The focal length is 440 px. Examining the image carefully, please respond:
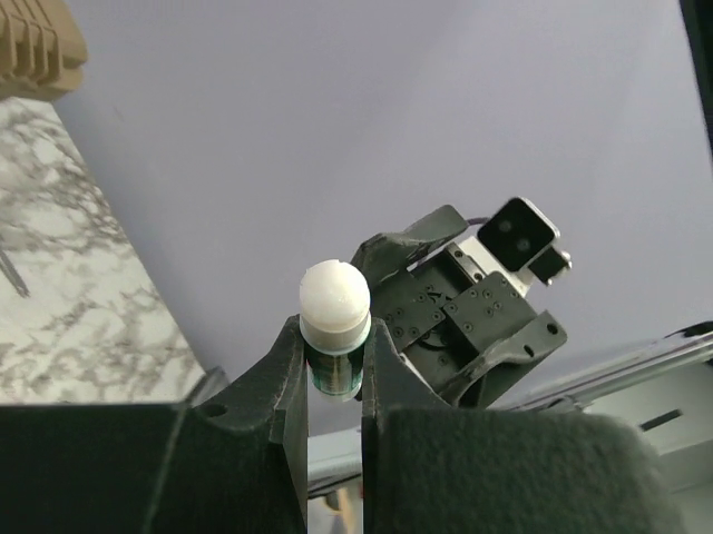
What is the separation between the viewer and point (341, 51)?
2.250 feet

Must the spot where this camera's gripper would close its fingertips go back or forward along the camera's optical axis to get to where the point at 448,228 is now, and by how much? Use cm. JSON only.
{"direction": "forward", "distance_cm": 12.9}

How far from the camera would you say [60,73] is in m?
0.41

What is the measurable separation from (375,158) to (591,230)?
393 millimetres

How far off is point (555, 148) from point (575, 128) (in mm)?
43

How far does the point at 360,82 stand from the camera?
69.8cm

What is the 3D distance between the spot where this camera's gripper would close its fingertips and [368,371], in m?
0.05

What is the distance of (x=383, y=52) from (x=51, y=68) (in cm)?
45.8

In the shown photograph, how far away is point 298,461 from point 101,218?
2.514 feet

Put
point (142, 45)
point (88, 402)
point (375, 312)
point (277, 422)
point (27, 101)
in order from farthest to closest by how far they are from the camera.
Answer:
1. point (142, 45)
2. point (27, 101)
3. point (88, 402)
4. point (375, 312)
5. point (277, 422)

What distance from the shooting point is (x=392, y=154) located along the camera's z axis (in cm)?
72.9

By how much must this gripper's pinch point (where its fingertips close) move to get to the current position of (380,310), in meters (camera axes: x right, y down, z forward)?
(0.019, 0.005, 0.117)

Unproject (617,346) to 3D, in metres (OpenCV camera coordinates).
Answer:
(0.485, 0.140, 0.815)

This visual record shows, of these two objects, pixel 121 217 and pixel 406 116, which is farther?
pixel 121 217

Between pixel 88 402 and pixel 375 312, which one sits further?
pixel 88 402

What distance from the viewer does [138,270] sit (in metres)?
0.74

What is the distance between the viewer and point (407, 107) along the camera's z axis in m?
0.71

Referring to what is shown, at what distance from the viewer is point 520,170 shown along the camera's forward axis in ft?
2.39

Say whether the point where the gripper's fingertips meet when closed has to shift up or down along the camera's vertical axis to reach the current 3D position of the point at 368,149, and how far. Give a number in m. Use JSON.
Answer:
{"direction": "up", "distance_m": 0.224}

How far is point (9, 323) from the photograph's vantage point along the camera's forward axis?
0.48 metres

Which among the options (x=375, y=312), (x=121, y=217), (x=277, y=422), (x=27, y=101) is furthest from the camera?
(x=121, y=217)

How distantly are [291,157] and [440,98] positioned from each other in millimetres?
263

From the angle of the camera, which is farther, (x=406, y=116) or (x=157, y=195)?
(x=157, y=195)

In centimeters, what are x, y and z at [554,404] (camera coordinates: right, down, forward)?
(35.4, 24.1, 79.3)

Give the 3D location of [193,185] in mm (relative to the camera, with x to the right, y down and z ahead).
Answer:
(-289, -151, 754)

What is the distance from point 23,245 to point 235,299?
0.34 metres

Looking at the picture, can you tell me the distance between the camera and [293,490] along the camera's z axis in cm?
6.3
